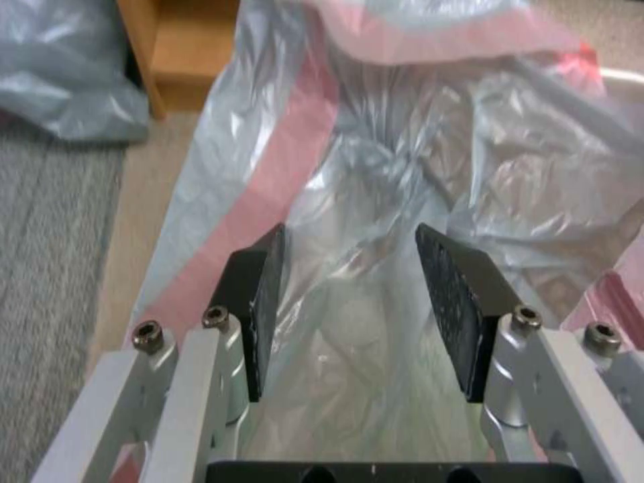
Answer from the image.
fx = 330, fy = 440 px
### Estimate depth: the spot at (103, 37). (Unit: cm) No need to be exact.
From where the picture was taken, the spot at (103, 37) is about 40 centimeters away.

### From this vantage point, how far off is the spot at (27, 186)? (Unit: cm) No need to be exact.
The camera depth at the spot at (27, 186) is 42 centimeters.

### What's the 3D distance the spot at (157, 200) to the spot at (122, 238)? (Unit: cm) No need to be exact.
The actual distance between the spot at (157, 200) and the spot at (122, 238) is close to 6 centimeters.

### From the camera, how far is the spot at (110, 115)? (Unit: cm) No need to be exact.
From where the picture was taken, the spot at (110, 115) is about 41 centimeters away.

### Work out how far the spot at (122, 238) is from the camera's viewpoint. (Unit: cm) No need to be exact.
From where the picture was taken, the spot at (122, 238) is about 42 centimeters away.

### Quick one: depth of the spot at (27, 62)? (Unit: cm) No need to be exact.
The camera is separated from the spot at (27, 62) by 36 centimeters.

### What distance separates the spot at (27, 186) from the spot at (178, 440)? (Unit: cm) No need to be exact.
The estimated distance from the spot at (178, 440) to the spot at (27, 186) is 52 centimeters.

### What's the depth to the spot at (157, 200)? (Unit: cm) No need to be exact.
The z-distance from the camera to the spot at (157, 200) is 44 centimeters.

